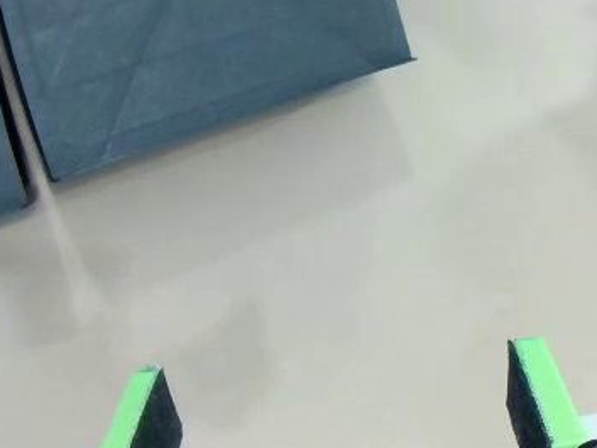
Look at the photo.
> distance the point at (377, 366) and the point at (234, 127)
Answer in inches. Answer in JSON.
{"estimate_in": 6.9}
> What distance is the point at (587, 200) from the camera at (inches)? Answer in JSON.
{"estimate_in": 18.0}
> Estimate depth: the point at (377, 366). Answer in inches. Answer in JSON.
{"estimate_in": 15.2}
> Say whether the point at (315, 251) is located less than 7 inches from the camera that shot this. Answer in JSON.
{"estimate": false}
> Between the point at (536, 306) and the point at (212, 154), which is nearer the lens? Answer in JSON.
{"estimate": "point at (212, 154)"}
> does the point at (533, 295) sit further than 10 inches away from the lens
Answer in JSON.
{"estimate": true}
